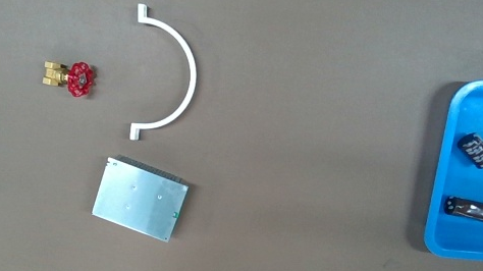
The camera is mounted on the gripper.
Q: With columns numbered from the right edge, is the column shift that would bring the white curved bracket to the centre positive or negative?
A. negative B. positive
A: A
Q: Printing this photo line by line beginning at the top, would the red valve start printing later than the white curved bracket?
A. no B. yes
A: B
Q: Which side of the photo, bottom or top, should a crop start from so that the white curved bracket disappears before the red valve?
A. bottom B. top
A: B
